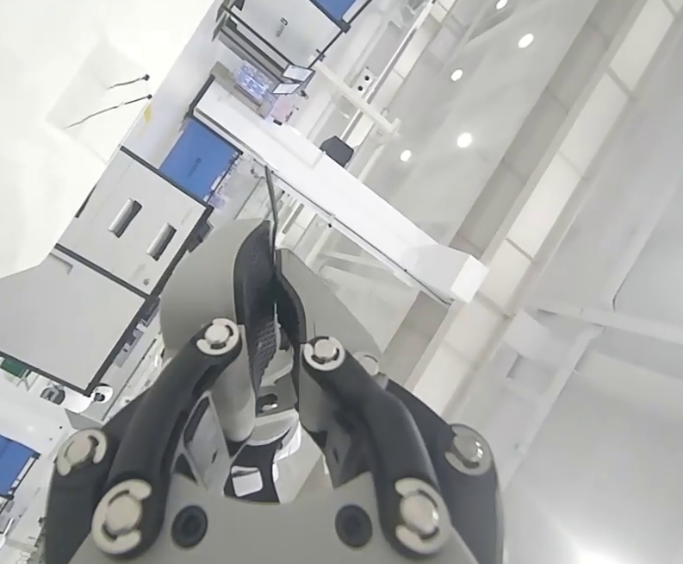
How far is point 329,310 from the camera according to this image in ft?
0.361

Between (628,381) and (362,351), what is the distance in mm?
3231

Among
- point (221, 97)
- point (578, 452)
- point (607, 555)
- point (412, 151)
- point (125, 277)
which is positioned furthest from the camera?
point (412, 151)

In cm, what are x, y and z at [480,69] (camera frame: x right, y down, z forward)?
(145.5, -224.8, 431.1)

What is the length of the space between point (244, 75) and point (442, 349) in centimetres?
299.2

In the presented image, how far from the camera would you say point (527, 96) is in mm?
3741

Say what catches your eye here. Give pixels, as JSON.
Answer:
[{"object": "zip tie", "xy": [270, 196]}]

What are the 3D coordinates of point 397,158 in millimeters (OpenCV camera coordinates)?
(658, -1471, 4794)

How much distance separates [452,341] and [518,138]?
6.428ft

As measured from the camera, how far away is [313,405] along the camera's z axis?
94 mm

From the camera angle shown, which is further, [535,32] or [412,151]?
[412,151]

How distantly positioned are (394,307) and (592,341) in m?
1.518

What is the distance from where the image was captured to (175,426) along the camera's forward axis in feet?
0.237

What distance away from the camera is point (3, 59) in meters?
0.208

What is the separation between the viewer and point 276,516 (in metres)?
0.064

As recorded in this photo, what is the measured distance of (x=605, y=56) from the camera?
3.419 meters

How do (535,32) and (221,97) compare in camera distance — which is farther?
(535,32)

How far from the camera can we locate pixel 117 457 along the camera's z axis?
66 millimetres
